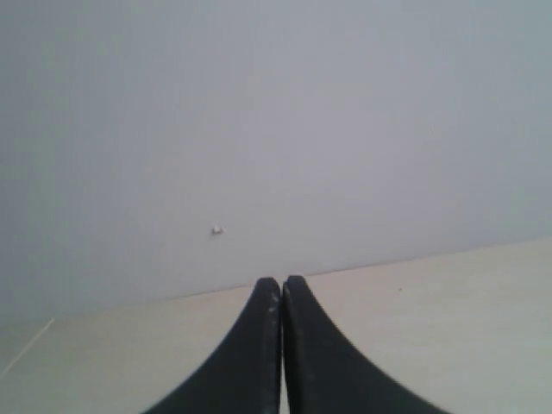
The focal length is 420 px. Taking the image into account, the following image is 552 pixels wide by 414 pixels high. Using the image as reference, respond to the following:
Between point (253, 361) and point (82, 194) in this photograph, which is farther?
point (82, 194)

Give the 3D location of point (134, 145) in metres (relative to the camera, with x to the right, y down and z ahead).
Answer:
(-0.215, -0.069, 0.654)

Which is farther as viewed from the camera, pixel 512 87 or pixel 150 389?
pixel 150 389

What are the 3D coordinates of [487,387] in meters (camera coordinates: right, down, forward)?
(0.214, 0.198, 0.432)

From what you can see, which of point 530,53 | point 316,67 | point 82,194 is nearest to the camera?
point 530,53

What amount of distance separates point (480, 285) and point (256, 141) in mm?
347

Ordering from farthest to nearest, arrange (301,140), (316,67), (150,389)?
(150,389)
(301,140)
(316,67)

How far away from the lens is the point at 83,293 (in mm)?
911

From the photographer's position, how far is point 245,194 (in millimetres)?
649

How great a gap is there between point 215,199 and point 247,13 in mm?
289

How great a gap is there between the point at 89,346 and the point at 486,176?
29.54 inches

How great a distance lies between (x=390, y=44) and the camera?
0.47 metres

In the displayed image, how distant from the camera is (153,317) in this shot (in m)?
0.81

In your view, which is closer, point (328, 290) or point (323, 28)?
point (323, 28)

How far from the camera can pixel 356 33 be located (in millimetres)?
475

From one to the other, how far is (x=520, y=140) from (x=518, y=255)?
0.519 feet

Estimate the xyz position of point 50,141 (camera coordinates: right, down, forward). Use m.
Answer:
(-0.363, -0.080, 0.694)

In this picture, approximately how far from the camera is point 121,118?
63.3 centimetres

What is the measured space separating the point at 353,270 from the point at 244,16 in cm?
40.7

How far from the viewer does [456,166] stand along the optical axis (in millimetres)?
536

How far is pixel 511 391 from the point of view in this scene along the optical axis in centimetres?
41.9

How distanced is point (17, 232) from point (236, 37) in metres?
0.63

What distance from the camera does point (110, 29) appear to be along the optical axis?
1.829 ft
